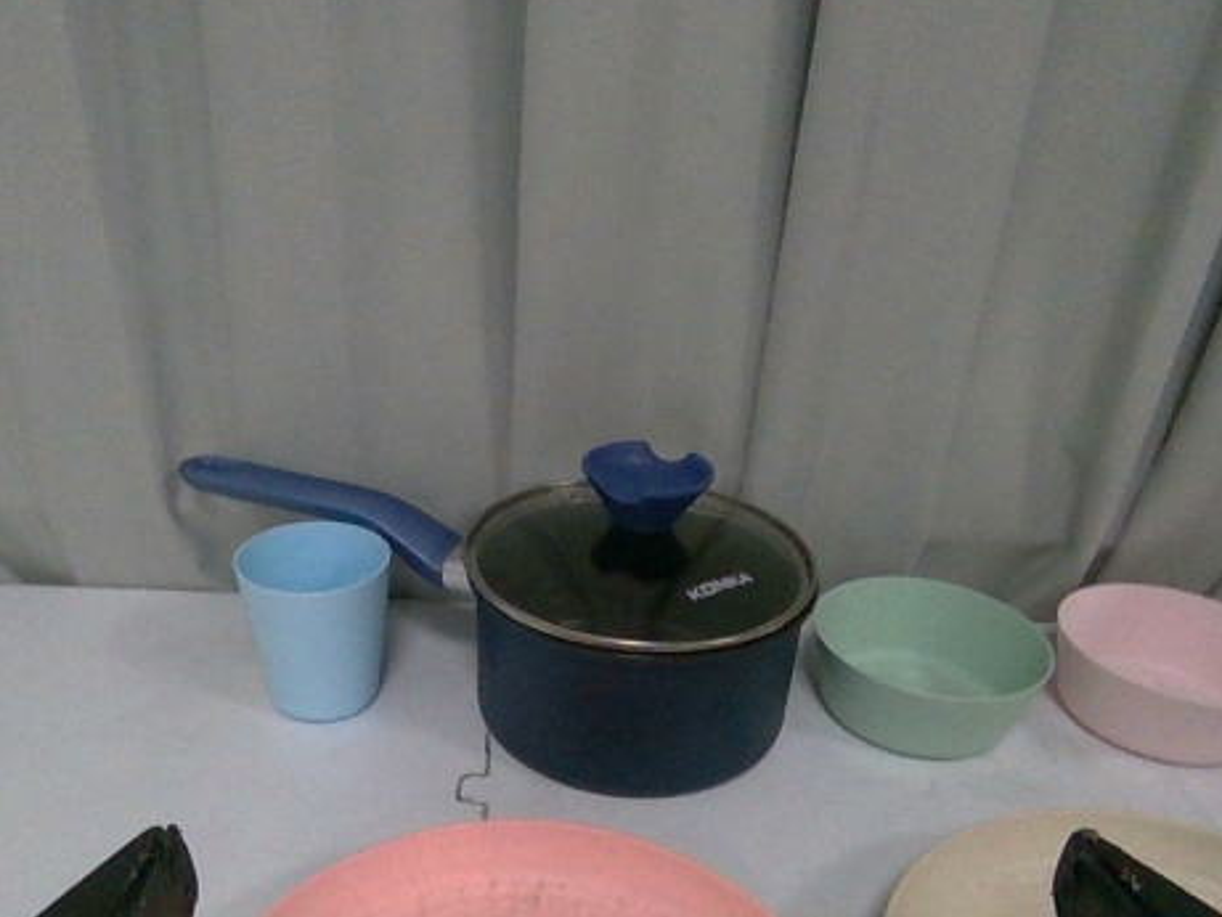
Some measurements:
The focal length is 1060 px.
How long is the blue cup, as best you can tell?
a) 102 mm
b) 47 mm
c) 222 mm
d) 21 mm
a

What width must the gripper clear to close on the blue cup?
a) 67 mm
b) 30 mm
c) 45 mm
d) 101 mm
a

